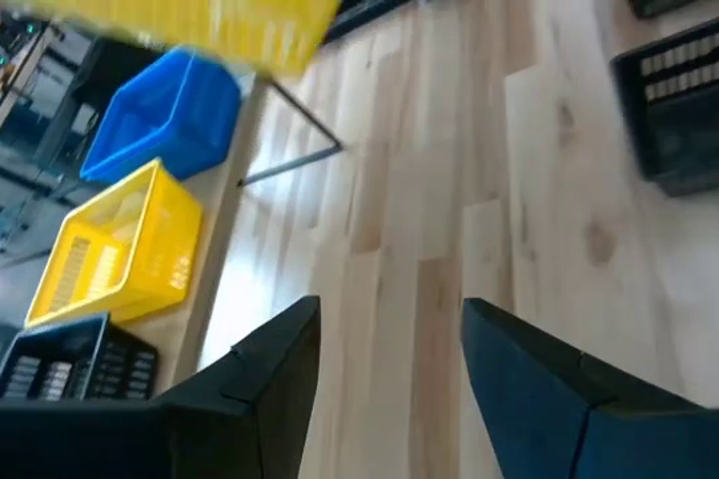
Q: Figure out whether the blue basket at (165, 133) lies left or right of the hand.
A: Left
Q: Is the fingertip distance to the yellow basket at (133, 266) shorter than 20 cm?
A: No
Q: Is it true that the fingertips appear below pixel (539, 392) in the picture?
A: No
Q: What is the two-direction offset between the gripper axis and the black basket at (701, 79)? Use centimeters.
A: 24.5 cm right and 6.2 cm up
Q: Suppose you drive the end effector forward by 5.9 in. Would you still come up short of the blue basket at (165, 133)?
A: Yes
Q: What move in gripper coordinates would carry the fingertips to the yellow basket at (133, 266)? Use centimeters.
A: 17.3 cm left, 6.5 cm down and 18.7 cm forward
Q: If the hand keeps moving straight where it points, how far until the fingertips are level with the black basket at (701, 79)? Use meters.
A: Approximately 0.248 m
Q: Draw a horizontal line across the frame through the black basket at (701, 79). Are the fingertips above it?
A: No
